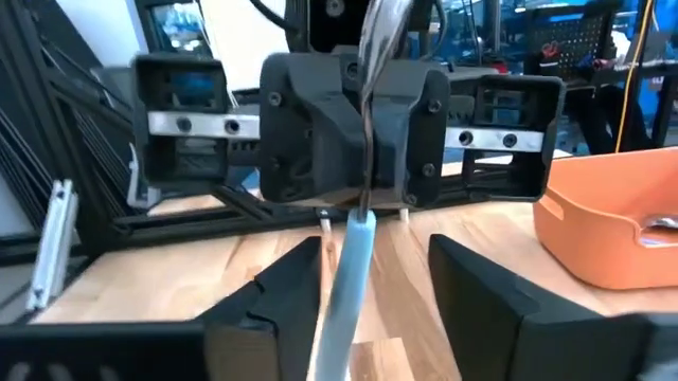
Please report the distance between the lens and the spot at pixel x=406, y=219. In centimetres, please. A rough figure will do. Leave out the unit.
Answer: 46
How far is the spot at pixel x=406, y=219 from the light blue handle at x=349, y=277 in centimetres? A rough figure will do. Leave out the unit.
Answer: 37
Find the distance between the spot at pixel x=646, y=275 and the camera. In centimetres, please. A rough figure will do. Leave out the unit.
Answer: 28
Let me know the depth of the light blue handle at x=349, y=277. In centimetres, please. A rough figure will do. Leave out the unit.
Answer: 9
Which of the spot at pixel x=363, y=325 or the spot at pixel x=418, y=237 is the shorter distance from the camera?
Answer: spot at pixel x=363, y=325
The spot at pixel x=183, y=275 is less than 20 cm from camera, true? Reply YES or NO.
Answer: NO
